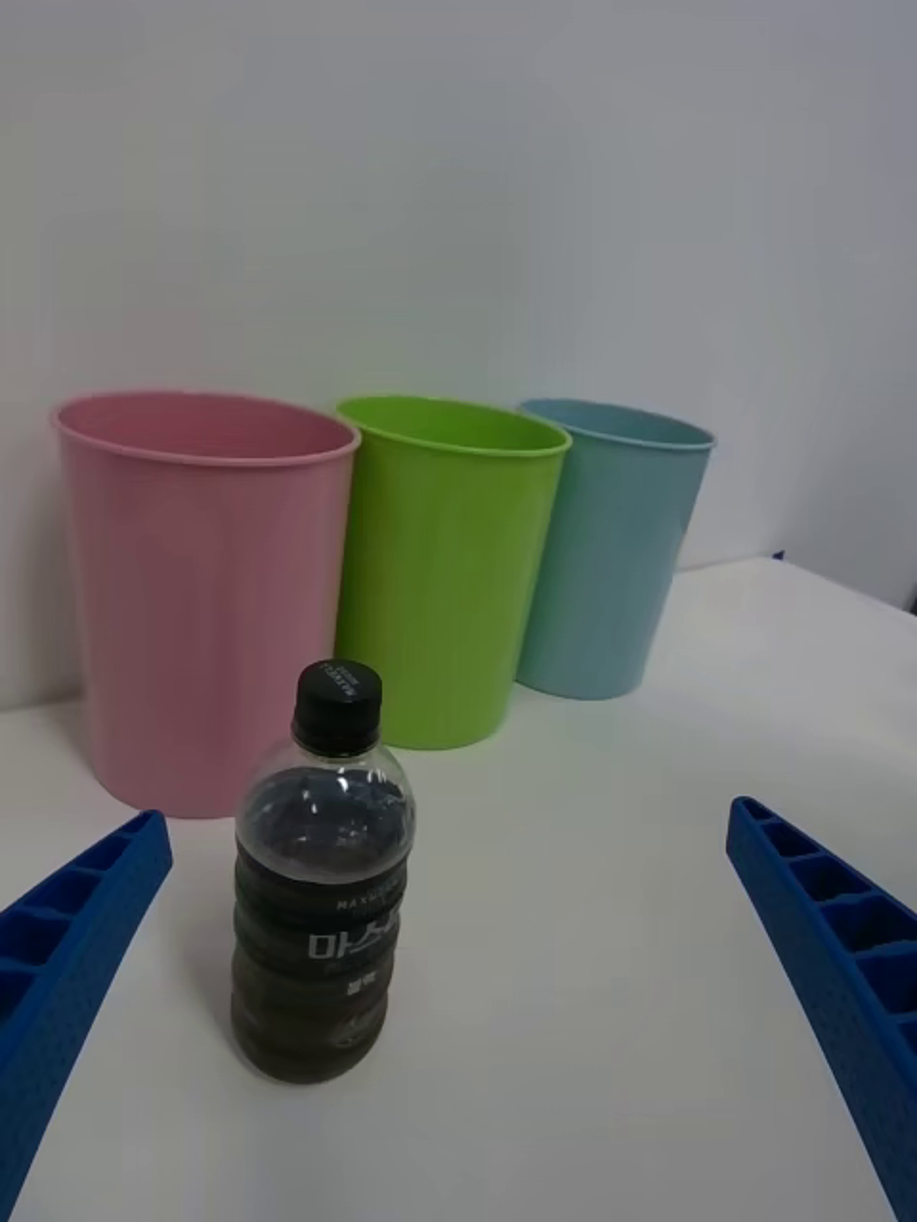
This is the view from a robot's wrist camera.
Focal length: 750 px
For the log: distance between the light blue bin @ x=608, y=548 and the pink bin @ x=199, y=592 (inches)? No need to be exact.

12 in

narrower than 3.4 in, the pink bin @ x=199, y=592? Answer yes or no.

No

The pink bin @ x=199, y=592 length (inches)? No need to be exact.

Around 11 in long.

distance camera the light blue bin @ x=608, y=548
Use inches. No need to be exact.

Roughly 23 in from the viewpoint.

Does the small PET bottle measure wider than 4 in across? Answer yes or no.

No

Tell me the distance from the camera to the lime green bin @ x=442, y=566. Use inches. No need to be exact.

19 in.

